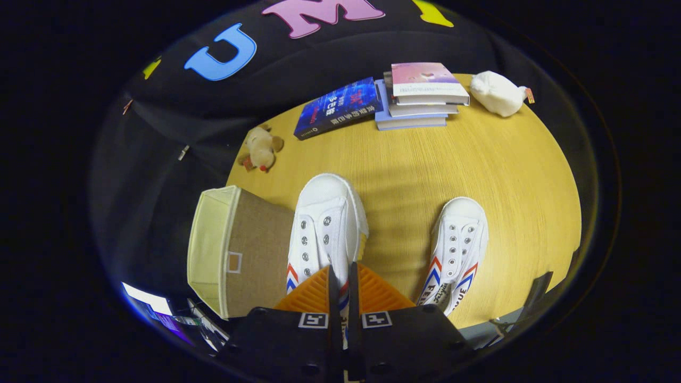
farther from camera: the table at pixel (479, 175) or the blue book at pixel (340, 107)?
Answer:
The blue book sits farther back.
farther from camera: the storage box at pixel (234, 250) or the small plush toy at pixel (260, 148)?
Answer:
The small plush toy sits farther back.
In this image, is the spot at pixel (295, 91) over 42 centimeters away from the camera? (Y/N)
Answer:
Y
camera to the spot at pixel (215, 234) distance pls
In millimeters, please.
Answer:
It's roughly 350 millimeters from the lens.
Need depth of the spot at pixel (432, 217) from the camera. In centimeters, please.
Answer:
The spot at pixel (432, 217) sits about 26.4 centimeters away.
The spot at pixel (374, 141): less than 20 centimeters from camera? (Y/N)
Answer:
N
